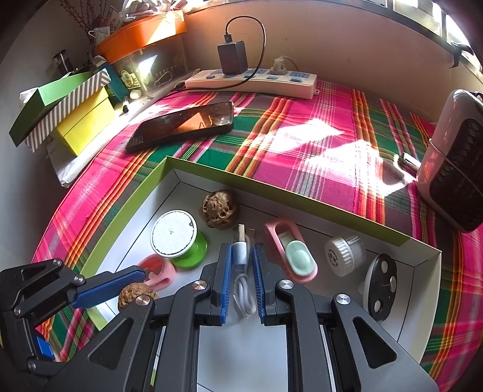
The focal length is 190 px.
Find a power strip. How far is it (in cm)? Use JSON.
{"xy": [299, 85], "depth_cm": 23.6}
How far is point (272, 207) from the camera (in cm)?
13.2
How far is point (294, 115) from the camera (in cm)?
22.2
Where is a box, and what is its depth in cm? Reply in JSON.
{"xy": [235, 350], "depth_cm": 9.3}
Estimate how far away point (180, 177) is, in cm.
17.1
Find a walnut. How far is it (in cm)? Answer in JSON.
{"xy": [219, 210], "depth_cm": 12.5}
